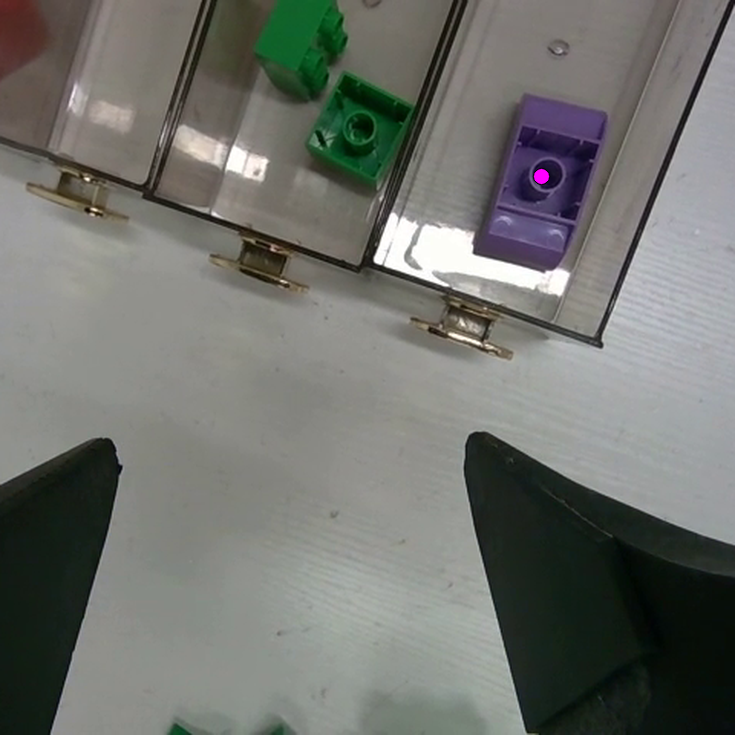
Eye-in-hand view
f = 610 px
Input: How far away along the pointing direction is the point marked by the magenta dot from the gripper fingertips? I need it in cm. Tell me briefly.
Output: Roughly 12.4 cm.
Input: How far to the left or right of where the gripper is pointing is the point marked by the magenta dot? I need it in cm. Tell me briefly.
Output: Looks like 9.4 cm to the right.
